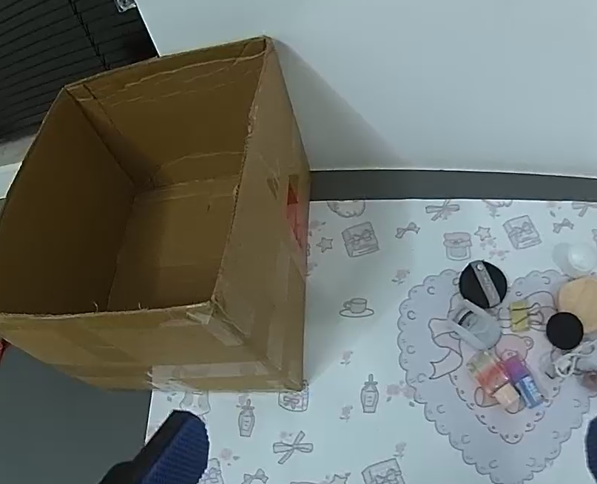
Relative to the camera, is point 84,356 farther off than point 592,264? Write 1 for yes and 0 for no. 0
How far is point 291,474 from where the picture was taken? 0.387 metres
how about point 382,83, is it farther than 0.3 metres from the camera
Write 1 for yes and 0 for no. 1
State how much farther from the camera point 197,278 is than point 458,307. 0.081 metres
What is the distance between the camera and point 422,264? 0.468 metres
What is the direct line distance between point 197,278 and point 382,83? 0.289 metres
